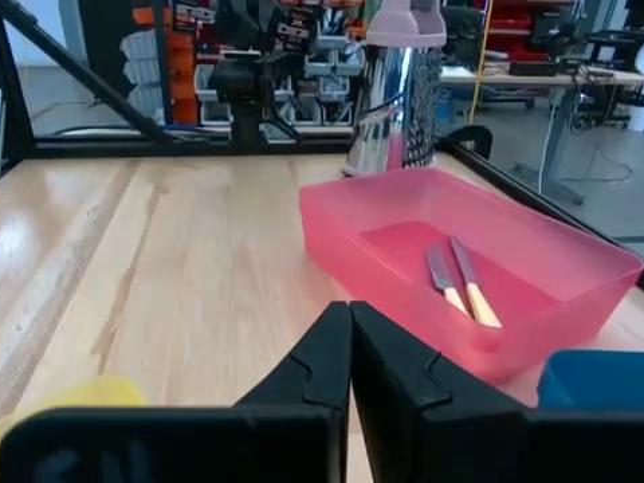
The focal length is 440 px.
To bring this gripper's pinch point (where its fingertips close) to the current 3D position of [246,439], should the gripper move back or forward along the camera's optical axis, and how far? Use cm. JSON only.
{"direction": "back", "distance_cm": 7.5}

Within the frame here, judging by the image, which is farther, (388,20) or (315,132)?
(315,132)

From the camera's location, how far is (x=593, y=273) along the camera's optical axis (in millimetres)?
381

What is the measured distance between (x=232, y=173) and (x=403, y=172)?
277mm

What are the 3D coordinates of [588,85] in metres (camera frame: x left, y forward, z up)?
(-1.504, 2.496, 0.885)

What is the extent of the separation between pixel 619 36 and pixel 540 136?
0.936 metres

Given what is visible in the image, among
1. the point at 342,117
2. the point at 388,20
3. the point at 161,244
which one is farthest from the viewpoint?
the point at 342,117

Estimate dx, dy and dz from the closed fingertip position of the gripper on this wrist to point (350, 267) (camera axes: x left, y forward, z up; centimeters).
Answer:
(-1.9, 28.0, -0.4)

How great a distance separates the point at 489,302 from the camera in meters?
0.398

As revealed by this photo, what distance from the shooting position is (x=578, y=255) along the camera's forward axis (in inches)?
15.35

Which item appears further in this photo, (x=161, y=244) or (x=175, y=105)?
(x=175, y=105)

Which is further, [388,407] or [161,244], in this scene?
[161,244]

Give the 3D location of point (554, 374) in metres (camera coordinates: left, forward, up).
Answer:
(-0.130, 0.247, -0.075)

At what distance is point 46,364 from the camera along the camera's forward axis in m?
0.302

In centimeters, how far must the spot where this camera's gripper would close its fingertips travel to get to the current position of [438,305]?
20.0

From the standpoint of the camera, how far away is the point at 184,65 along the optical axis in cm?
229.3

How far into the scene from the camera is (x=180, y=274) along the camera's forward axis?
0.414 meters

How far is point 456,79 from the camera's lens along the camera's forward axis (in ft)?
7.409

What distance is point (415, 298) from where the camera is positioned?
315 millimetres

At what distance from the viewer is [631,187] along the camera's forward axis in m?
3.096

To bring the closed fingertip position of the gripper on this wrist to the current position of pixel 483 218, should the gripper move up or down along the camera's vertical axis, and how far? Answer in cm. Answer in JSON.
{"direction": "up", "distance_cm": 4.4}

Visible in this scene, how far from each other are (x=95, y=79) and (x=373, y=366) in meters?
0.712

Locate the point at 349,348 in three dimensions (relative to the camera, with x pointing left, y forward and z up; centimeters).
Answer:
(-0.5, 7.8, -1.9)

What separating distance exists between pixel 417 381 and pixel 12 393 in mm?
316

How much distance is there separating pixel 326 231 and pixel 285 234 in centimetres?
10.0

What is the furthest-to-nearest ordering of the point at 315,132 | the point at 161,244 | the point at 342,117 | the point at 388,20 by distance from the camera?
the point at 342,117, the point at 315,132, the point at 388,20, the point at 161,244

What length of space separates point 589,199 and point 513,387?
3.069 metres
